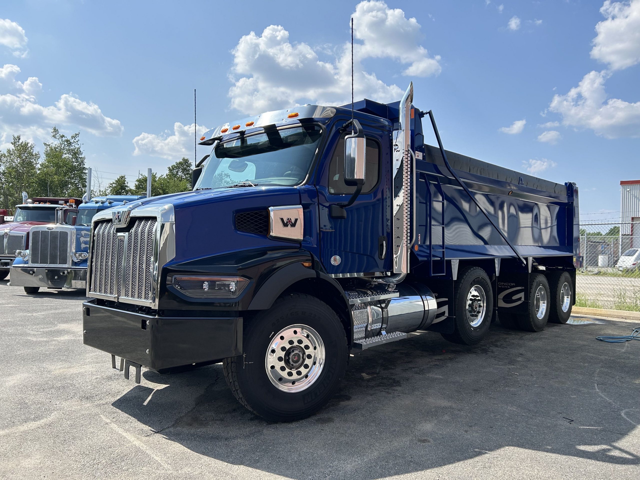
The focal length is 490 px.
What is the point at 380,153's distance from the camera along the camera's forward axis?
530 cm

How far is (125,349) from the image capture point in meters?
3.89

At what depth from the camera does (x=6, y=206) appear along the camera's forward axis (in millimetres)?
45469

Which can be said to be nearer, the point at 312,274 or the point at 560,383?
the point at 312,274

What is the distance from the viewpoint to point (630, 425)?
160 inches

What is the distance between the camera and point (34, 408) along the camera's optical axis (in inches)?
169

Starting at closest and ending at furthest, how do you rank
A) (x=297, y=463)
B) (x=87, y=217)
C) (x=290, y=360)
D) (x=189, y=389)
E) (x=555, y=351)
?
(x=297, y=463)
(x=290, y=360)
(x=189, y=389)
(x=555, y=351)
(x=87, y=217)

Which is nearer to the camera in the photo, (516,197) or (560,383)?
(560,383)

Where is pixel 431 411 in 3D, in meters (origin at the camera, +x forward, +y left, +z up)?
(4.31, -0.99, -1.52)

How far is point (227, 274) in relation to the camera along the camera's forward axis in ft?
12.4

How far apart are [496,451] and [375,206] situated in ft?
8.51

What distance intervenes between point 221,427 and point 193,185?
2.97 m

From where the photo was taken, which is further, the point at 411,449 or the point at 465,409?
the point at 465,409

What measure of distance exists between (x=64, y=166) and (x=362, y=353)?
40941 millimetres

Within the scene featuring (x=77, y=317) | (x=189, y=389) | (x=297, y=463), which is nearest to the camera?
(x=297, y=463)

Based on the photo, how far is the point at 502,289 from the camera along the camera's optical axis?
8.24 m

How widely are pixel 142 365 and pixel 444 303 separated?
13.4 feet

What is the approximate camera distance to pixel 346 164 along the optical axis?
4.19 meters

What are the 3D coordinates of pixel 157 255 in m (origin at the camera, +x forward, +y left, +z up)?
(3.69, 1.24, -0.12)

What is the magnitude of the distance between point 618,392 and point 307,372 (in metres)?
3.28

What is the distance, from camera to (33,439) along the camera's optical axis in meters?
3.64

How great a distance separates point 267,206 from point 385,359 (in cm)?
316

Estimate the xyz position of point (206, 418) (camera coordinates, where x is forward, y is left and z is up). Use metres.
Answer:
(4.11, 0.96, -1.51)
